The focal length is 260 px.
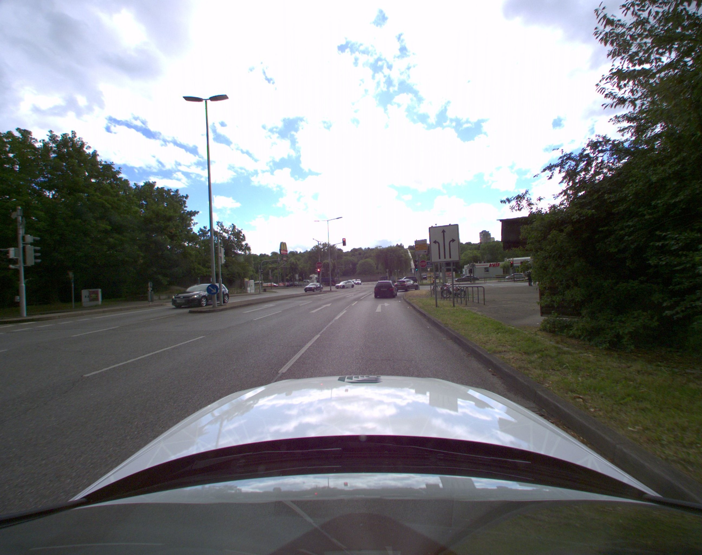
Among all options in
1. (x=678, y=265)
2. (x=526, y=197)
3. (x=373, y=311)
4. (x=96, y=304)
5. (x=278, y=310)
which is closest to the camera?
(x=678, y=265)

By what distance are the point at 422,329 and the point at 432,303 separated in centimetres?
521

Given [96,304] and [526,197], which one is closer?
[526,197]

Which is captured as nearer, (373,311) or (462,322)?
(462,322)

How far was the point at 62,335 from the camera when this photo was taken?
7.98m

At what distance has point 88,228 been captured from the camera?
21.1 metres

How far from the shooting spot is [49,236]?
1996cm

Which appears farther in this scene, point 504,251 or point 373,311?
point 373,311

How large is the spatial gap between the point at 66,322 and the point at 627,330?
17801 millimetres

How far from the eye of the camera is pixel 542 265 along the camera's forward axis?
5592 millimetres

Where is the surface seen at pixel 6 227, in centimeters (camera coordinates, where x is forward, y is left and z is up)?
(1824, 2423, 331)

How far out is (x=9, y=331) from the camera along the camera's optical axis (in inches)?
359

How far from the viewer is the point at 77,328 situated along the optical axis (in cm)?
935

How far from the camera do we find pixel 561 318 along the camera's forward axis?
596 cm

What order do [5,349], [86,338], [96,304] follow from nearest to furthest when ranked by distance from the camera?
[5,349] → [86,338] → [96,304]

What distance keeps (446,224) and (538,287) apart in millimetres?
6565

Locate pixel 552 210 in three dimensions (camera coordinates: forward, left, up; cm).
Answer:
(519, -389, 128)

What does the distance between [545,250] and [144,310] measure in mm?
18584

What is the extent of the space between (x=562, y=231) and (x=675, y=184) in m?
1.72

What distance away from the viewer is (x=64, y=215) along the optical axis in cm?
2058

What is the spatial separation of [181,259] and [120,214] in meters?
6.75

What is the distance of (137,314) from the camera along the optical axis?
13.0m

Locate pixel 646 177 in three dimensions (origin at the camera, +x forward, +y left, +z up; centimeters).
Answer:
(421, -465, 156)
